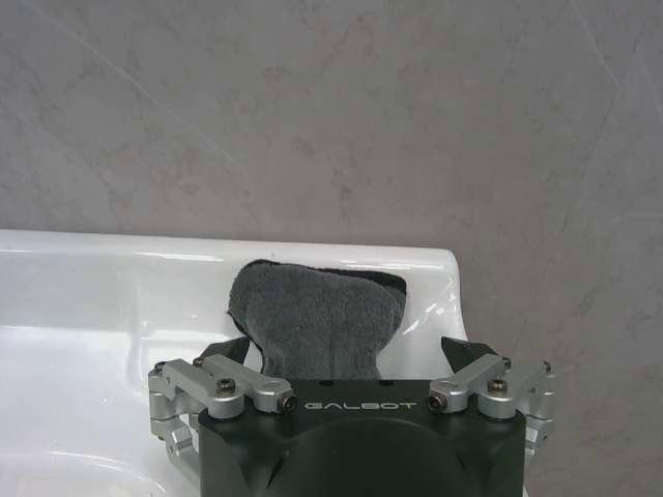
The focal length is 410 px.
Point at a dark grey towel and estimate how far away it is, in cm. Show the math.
Position in the image: (321, 323)
Edge pixels: (231, 315), (395, 331)
Size in the image = √((395 - 231)² + (331 - 315)²) = 165 px
Actual size ≈ 9.7 cm
Depth = focal length · actual size / size in the image = 410 · 9.7 / 165 = 24.1 cm
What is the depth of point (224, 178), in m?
0.263
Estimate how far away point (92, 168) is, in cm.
25.8
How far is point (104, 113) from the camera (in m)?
0.240
